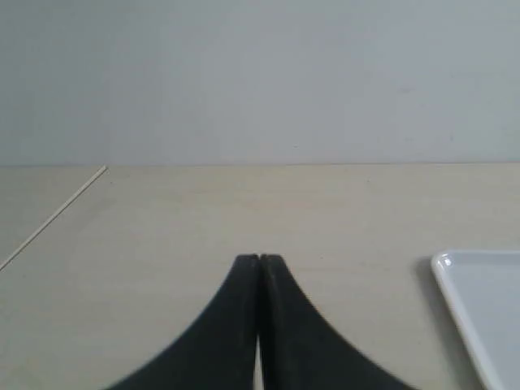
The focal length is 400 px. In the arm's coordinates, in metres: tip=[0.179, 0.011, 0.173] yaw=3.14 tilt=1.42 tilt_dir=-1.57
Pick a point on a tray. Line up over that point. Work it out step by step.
Tray: at (480, 302)
Where the gripper would land: below the image
Offset right in the image: about 0.200 m
Offset up in the image: about 0.194 m
Image right, in the arm's axes = (cos(yaw), sin(yaw)) = (cos(3.14), sin(3.14)) = (-1.000, 0.002)
Image up, in the arm's axes = (-sin(yaw), cos(yaw)) = (-0.002, -1.000)
Move = offset right * image right + offset up * image up = 0.200 * (-1.000, 0.002) + 0.194 * (-0.002, -1.000) = (-0.200, -0.194) m
Target = tip + move = (0.179, 0.011) + (-0.200, -0.194) = (-0.021, -0.183) m
Length of the move = sqrt((-0.200)^2 + (-0.194)^2) = 0.279 m
Lined up already (within 0.02 m)? 0.279 >= 0.02, so no
